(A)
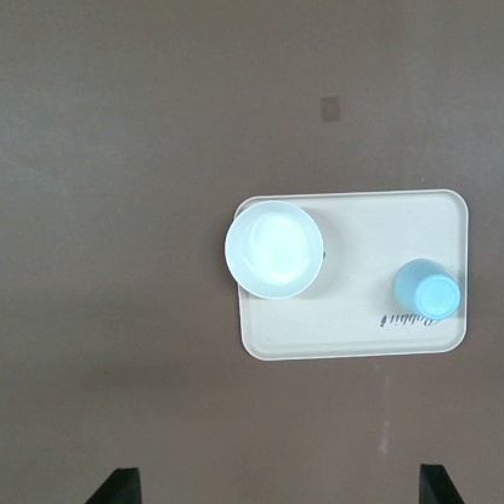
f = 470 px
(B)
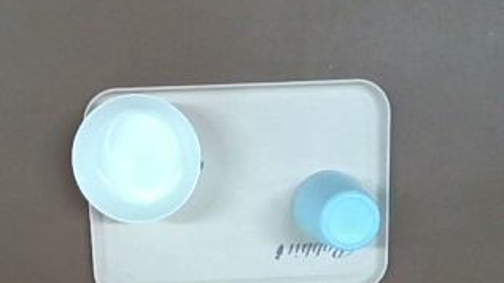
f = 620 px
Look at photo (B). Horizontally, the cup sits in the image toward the right.
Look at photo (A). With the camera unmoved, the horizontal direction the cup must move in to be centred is left.
